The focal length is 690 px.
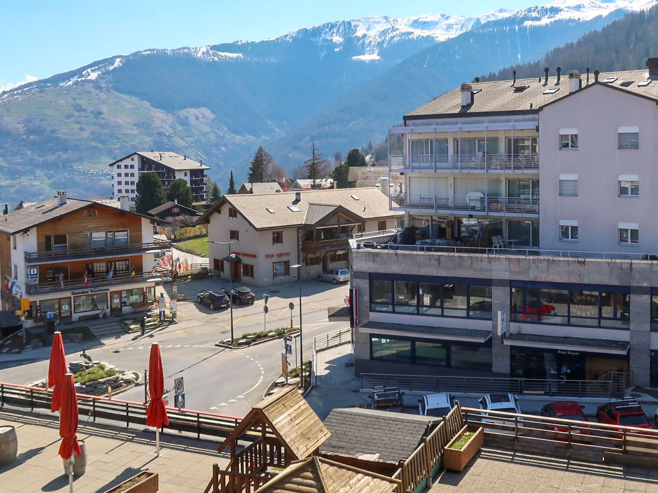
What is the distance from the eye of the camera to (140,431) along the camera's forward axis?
25.3 meters

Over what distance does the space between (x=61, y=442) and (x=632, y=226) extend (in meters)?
31.0

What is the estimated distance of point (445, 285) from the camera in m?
39.2

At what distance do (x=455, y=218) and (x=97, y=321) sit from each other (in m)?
31.2

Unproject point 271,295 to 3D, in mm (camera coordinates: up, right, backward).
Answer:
(-4746, -5483, -67514)

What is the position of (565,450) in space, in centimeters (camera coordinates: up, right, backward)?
(-569, 658, -1899)

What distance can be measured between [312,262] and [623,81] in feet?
131

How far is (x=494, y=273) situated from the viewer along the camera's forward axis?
37.6m

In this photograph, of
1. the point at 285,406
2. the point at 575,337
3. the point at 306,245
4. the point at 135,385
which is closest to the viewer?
the point at 285,406

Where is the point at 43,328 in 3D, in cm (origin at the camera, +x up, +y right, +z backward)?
(-651, -2263, -5719)

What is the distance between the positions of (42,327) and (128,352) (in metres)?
10.8

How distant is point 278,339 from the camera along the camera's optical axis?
173 feet

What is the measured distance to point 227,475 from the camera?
16.8 metres

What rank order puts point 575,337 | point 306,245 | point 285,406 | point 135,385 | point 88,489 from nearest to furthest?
point 285,406, point 88,489, point 575,337, point 135,385, point 306,245

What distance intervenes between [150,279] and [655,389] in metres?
42.2

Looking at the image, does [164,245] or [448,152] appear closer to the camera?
[448,152]

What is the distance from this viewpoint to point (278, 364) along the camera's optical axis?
46.5 metres

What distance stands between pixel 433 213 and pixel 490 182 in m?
4.67

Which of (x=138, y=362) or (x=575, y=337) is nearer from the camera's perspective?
(x=575, y=337)

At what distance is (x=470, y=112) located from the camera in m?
44.6

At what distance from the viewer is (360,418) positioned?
18.8 meters

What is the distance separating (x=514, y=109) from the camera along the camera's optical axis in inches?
1687
